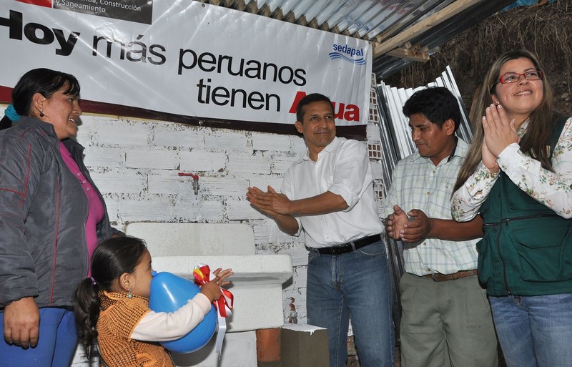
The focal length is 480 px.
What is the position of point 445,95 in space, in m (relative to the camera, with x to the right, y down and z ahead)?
(0.90, -0.50, 2.73)

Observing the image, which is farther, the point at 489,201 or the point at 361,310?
the point at 361,310

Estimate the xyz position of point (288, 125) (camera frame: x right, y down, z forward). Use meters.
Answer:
(0.02, -0.42, 3.49)

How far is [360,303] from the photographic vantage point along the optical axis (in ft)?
8.55

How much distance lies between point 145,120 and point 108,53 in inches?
17.7

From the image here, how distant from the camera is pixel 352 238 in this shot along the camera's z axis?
2.71 meters

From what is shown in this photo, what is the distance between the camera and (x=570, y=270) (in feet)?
5.25

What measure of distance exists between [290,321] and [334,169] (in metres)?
1.17

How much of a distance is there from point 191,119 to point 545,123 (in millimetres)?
2117

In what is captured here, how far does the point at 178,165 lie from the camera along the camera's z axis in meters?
3.14

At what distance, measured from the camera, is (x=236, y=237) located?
122 inches

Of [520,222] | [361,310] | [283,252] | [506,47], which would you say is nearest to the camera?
[520,222]

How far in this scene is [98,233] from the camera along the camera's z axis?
2.24 m

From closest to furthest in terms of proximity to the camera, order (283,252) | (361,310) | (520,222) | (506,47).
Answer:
(520,222)
(361,310)
(283,252)
(506,47)

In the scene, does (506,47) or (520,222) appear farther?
(506,47)

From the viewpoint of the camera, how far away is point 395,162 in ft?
12.9

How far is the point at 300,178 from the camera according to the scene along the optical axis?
3.06 m

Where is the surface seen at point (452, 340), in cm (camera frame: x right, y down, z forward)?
(83, 79, 242)

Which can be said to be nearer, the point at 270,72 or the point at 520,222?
the point at 520,222

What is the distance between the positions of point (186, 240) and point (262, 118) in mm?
1021

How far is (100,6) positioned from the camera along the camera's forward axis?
2.90m

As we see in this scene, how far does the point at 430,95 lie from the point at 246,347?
167 centimetres

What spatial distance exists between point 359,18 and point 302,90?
2.27ft
